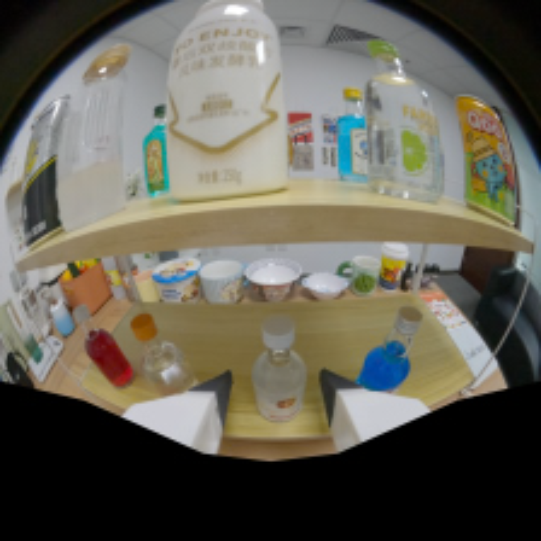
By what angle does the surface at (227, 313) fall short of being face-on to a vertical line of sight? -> 0°
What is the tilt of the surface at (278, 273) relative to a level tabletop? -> 19°
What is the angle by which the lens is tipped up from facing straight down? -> 64°
